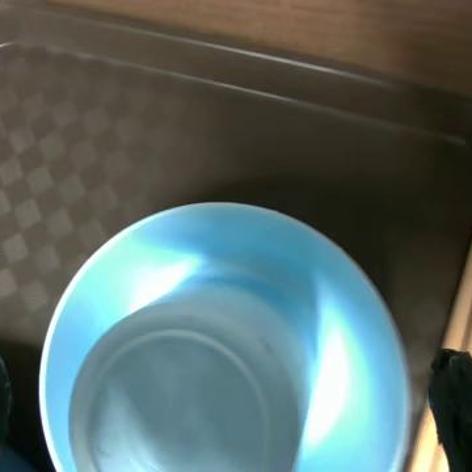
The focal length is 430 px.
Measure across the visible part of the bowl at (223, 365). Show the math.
True size: about 11.6 cm
Edge pixels: (46, 337), (399, 337)
Size in pixels = 399 - 46 = 353 px
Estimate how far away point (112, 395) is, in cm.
10.5
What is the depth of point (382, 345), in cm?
13.7
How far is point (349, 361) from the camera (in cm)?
14.6
